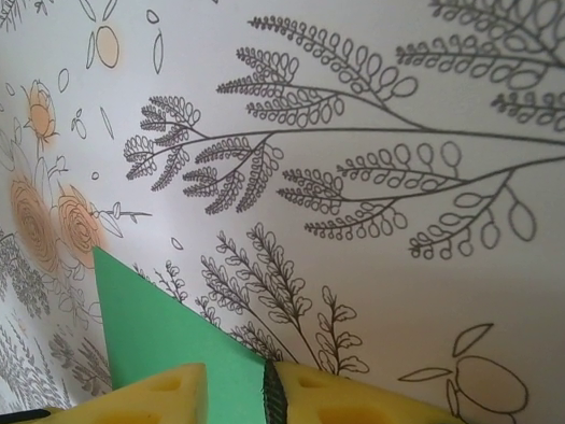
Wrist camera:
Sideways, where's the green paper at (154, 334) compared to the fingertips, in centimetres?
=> 2.5 left
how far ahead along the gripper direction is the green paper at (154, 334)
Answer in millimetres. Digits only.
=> 30
